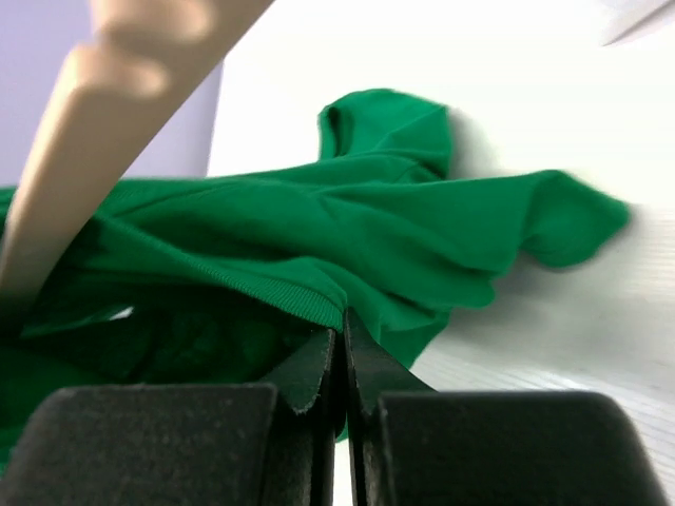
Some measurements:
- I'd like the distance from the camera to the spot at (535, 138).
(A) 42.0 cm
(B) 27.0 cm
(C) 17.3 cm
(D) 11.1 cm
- B
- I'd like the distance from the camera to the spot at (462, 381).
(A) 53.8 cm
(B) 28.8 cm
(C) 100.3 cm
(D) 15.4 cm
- B
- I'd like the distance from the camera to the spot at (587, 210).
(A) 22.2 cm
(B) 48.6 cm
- A
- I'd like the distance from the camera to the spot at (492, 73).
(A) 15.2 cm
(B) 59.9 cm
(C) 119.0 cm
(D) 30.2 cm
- D
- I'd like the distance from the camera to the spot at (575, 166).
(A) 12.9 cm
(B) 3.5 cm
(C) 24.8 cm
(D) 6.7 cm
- C
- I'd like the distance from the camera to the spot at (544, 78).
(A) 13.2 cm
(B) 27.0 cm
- B
